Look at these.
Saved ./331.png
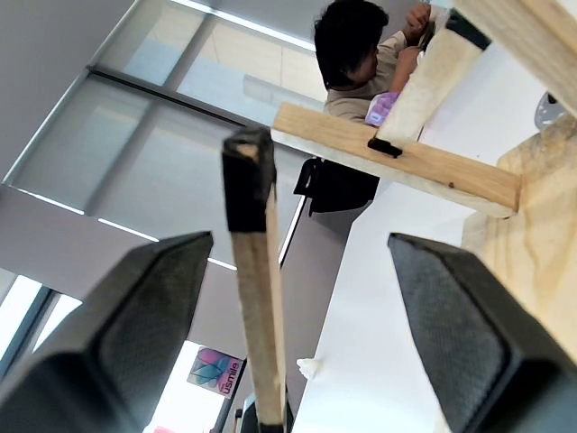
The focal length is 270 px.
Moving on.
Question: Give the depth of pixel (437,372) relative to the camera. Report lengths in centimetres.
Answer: About 7.0 centimetres.

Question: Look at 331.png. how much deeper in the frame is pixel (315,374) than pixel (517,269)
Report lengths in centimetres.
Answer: 52.8 centimetres behind.

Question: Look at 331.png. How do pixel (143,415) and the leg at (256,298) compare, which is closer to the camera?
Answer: Should be pixel (143,415).

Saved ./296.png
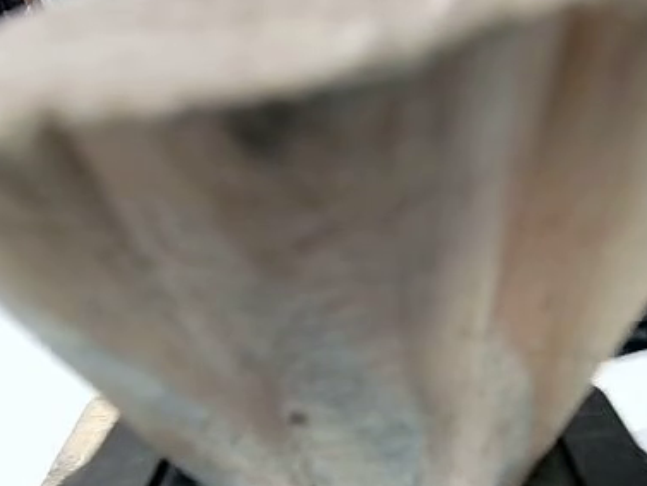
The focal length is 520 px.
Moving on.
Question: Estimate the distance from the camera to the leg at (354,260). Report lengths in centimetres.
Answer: Depth: 4.3 centimetres.

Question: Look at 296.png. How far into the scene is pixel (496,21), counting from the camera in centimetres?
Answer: That's 3.6 centimetres.

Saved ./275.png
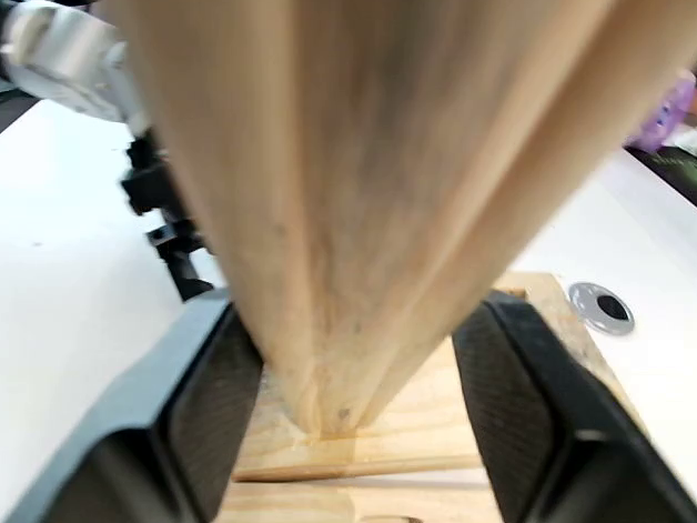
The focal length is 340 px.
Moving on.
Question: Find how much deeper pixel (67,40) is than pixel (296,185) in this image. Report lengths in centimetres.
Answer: My estimate is 15.0 centimetres.

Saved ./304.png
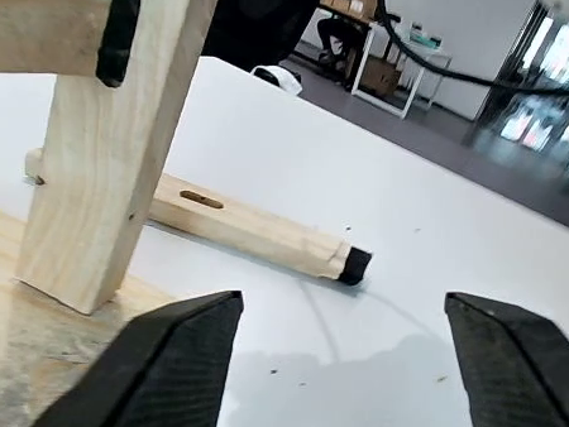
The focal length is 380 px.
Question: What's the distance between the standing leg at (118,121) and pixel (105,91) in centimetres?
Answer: Estimated: 1.2 centimetres.

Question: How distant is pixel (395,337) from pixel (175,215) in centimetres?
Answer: Just about 18.1 centimetres.

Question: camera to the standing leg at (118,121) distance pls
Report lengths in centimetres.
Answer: It's about 17.9 centimetres away.

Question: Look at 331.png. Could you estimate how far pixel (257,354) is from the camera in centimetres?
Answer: The depth is 10.3 centimetres.

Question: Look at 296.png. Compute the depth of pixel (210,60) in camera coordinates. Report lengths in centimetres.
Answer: Roughly 4.2 centimetres from the viewpoint.

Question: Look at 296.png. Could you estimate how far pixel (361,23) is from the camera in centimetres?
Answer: 4.1 centimetres.

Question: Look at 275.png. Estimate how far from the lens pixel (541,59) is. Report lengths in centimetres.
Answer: Roughly 4.5 centimetres from the viewpoint.

